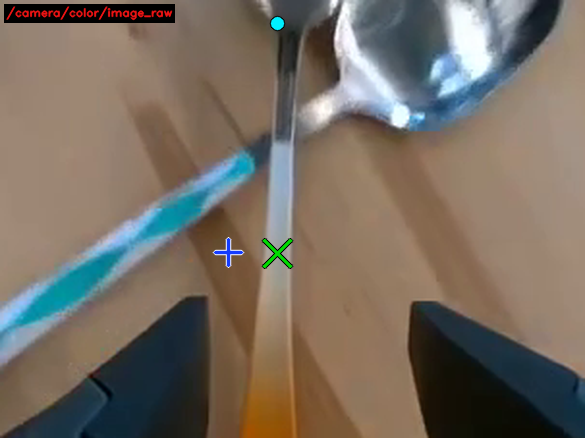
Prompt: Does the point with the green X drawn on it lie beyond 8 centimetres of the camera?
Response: yep

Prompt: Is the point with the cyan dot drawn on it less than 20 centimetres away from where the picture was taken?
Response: yep

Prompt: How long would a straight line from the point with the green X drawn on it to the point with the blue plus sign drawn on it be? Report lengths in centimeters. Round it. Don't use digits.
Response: one centimetre

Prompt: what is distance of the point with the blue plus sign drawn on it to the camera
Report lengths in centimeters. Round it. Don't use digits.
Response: thirteen centimetres

